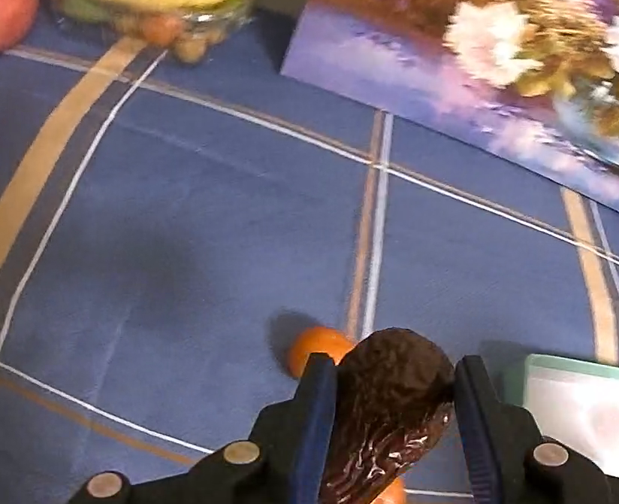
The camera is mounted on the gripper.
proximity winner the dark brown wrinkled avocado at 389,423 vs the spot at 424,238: The dark brown wrinkled avocado at 389,423.
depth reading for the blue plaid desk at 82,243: 253 mm.
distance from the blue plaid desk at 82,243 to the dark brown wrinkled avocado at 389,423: 214 mm.
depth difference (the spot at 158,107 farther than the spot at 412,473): 81 mm.
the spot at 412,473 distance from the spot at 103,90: 336 mm.
